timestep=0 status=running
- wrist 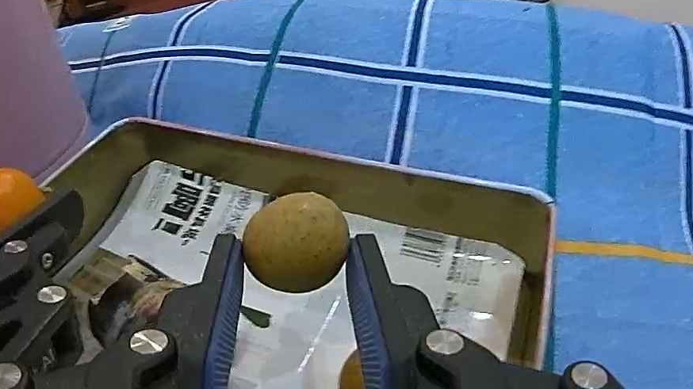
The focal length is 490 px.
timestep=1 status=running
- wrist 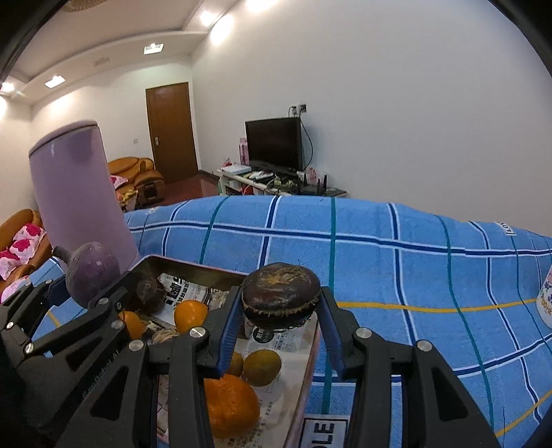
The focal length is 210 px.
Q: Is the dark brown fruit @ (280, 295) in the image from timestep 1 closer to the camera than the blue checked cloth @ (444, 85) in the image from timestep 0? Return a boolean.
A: true
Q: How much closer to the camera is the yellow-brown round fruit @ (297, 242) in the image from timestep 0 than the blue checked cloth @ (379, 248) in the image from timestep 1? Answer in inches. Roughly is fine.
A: 5 in
